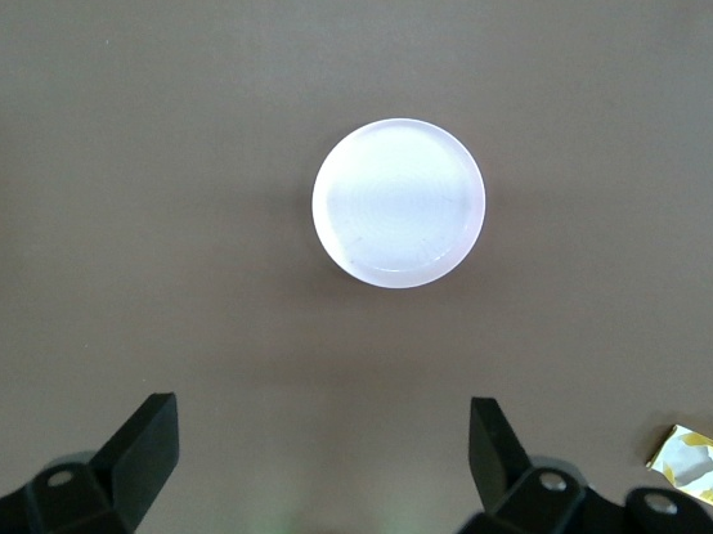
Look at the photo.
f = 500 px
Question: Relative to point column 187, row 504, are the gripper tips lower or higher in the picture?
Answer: Higher.

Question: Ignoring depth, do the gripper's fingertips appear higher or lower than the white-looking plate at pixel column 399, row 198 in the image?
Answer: Lower.

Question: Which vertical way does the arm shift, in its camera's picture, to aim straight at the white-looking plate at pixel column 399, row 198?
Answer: up

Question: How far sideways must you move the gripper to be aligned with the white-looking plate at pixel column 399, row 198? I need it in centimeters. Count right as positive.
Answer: 5.7

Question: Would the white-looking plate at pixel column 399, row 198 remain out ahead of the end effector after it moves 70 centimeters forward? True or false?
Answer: False.

